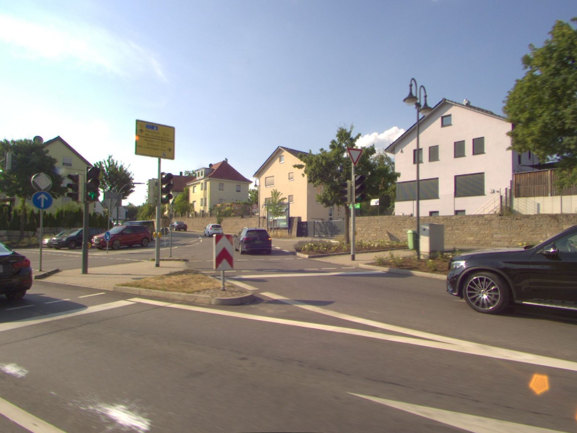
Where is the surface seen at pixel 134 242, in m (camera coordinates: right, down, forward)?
(-11.64, 1.88, 26.34)

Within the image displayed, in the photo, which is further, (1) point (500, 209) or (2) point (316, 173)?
(1) point (500, 209)

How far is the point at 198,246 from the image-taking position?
25.7 m

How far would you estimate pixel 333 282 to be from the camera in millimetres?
9742

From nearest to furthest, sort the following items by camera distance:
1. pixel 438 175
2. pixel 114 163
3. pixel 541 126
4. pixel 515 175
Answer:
pixel 541 126
pixel 515 175
pixel 438 175
pixel 114 163

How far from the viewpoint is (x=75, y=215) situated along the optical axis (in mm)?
37240

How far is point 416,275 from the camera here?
10703 mm

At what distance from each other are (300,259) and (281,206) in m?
21.5

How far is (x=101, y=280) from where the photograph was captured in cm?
1011

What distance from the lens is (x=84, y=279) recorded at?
1031 centimetres

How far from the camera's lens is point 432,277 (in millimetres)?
10287

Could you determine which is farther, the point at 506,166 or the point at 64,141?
the point at 64,141

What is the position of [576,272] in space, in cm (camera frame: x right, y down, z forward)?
(429, 80, 539)

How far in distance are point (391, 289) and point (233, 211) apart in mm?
48786

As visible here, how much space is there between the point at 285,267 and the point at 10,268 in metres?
8.42

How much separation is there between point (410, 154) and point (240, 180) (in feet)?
127

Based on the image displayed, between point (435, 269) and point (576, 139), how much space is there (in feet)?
16.0

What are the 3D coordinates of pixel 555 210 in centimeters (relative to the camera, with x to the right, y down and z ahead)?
(1785, -37, 2423)

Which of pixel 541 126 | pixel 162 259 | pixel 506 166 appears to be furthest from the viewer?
pixel 506 166

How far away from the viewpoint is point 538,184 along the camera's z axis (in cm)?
2536

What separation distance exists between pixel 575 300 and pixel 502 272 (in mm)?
1089

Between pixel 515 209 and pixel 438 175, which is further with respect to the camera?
pixel 438 175

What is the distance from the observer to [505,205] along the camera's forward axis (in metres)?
24.9
